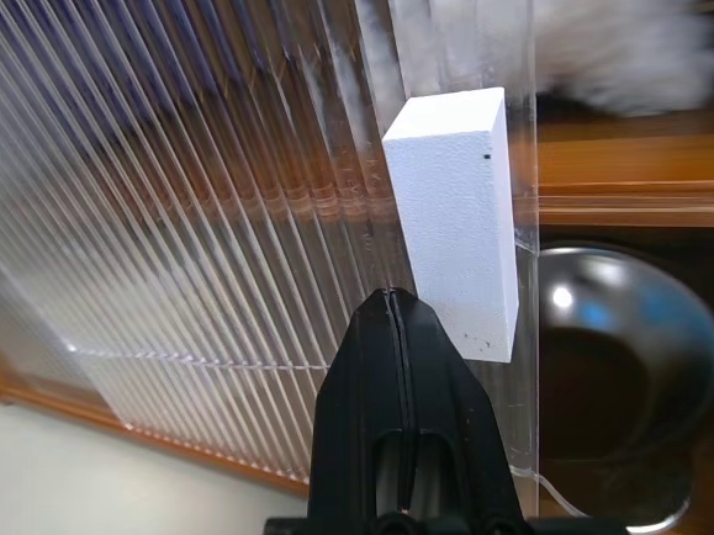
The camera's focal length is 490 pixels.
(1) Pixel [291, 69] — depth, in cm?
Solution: 12.0 centimeters
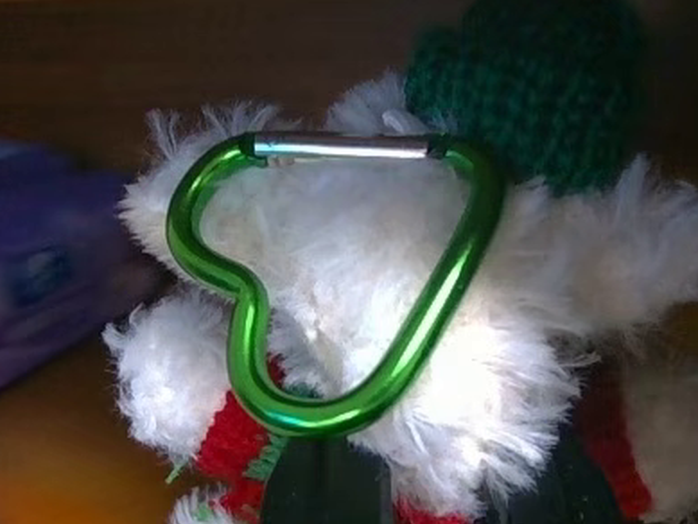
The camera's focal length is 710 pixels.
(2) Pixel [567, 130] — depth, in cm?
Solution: 8.8 centimeters
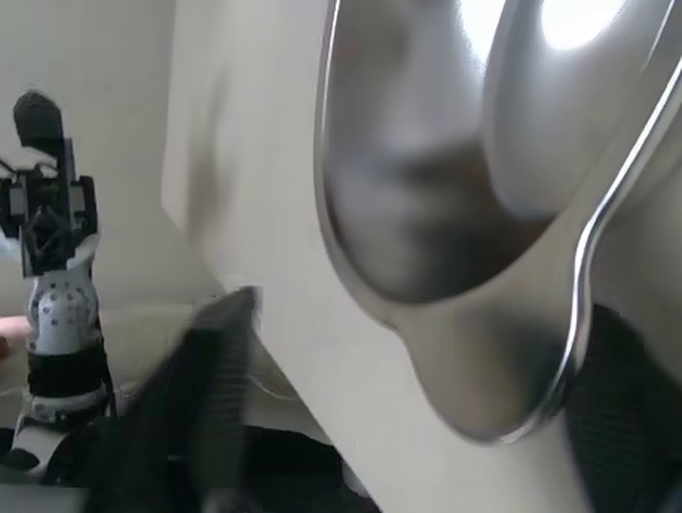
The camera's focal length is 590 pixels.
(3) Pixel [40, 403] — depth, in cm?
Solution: 53.5 centimeters
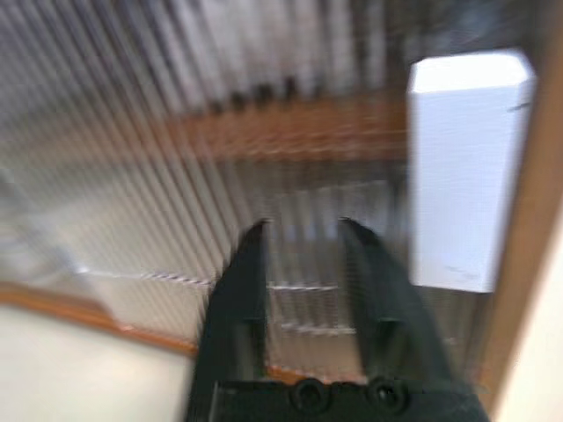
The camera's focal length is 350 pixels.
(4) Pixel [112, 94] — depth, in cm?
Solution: 12.5 centimeters
